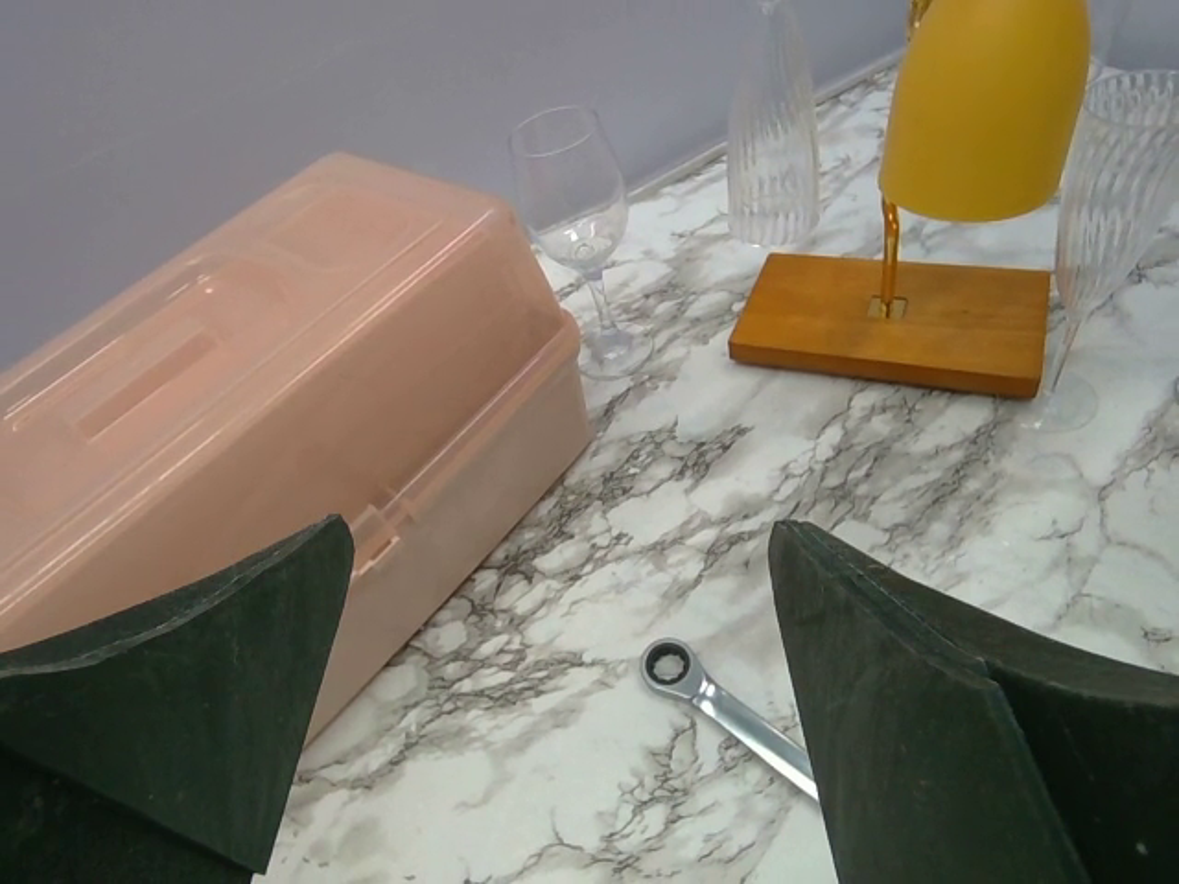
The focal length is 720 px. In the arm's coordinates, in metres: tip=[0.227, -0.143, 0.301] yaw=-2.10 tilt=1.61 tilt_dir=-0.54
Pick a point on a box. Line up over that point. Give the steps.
Box: pixel (358, 350)
Spot straight below the gripper: (712, 863)
Gap right in the picture ≈ -0.136 m
Gap up in the picture ≈ 0.195 m
Picture right, in the arm's axes = (cos(yaw), sin(yaw)) = (cos(-2.10), sin(-2.10)) = (-0.505, -0.863)
Picture up, in the arm's axes = (-sin(yaw), cos(yaw)) = (0.863, -0.505)
Move = gap right · picture right + gap up · picture up = -0.136 · (-0.505, -0.863) + 0.195 · (0.863, -0.505) = (0.237, 0.019) m
Goal = tip + move = (0.227, -0.143) + (0.237, 0.019) = (0.464, -0.124) m
Distance to move = √(0.237² + 0.019²) = 0.238 m
Lined up to begin with (within 0.02 m)? 0.238 ≥ 0.02, so no
